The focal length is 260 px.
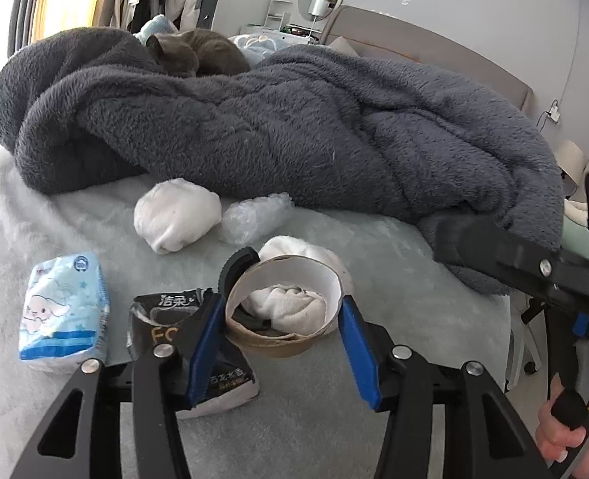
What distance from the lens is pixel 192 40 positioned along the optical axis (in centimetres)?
34.1

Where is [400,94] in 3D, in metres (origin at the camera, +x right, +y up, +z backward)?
(0.146, 0.194, -0.298)

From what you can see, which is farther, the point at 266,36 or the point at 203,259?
the point at 266,36

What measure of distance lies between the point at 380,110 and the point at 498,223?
0.23 meters

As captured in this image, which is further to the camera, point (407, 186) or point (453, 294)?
point (407, 186)

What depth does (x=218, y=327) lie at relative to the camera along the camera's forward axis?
9.8cm

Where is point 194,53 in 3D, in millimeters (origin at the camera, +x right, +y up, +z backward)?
(-166, 315, -341)

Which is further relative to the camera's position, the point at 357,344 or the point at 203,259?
the point at 203,259

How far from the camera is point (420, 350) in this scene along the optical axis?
0.573 feet

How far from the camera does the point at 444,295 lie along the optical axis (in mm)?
232

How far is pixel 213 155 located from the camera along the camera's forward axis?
0.22m

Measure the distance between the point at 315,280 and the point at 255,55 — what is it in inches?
23.93

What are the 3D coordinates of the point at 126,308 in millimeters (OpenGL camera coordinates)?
(-103, -44, -135)

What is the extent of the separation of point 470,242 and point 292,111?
25.2 centimetres

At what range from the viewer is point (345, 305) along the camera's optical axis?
108mm

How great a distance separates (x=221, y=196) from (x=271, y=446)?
0.22 meters

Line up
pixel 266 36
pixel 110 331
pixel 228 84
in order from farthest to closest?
pixel 266 36
pixel 228 84
pixel 110 331

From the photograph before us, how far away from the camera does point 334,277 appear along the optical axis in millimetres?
128

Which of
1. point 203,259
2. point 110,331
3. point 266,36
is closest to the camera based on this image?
point 110,331

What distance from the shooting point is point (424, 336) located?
186mm

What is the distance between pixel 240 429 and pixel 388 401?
0.276 feet

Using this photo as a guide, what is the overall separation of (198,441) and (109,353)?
0.07 meters

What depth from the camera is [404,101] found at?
295 millimetres
